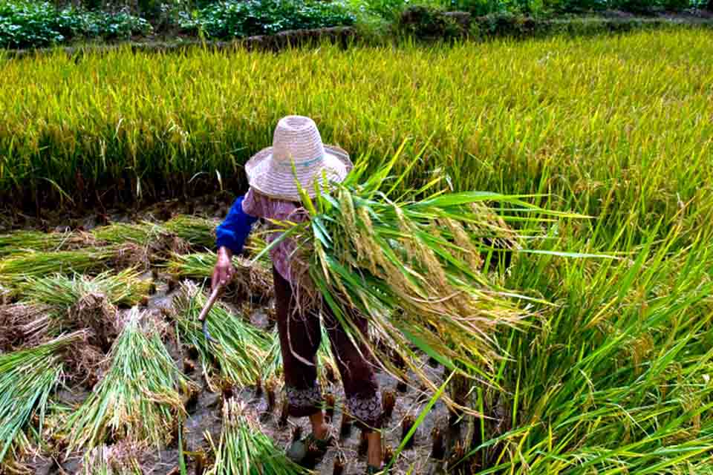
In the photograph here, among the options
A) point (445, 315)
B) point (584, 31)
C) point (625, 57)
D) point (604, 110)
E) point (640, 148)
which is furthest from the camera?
point (584, 31)

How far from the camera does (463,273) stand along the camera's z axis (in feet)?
4.19

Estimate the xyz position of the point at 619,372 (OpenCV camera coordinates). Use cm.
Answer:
(58, 30, 142)

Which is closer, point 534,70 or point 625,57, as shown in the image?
point 534,70

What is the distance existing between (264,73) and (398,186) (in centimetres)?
140

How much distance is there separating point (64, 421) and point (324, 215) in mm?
1020

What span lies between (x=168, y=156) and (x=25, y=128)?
1.94 feet

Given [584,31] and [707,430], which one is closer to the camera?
[707,430]

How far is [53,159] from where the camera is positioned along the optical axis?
107 inches

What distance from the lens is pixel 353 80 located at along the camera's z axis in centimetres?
356

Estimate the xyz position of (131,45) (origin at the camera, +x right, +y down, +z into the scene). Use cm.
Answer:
(-152, -130, 432)

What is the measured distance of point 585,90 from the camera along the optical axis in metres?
3.63

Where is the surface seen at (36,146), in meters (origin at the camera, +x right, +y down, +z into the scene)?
(-1.33, -0.38, 2.65)

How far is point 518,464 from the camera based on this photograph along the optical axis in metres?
1.42

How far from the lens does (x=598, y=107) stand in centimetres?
311

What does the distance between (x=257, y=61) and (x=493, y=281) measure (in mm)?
2676

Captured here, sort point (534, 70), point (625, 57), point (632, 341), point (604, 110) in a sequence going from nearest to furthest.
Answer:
1. point (632, 341)
2. point (604, 110)
3. point (534, 70)
4. point (625, 57)

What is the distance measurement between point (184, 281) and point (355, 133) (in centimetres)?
94

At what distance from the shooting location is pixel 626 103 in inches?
137

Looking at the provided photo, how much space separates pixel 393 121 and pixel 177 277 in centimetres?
112

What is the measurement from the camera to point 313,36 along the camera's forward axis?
4.84 metres

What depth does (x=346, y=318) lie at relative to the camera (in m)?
1.24

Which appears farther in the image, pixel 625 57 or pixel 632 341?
pixel 625 57
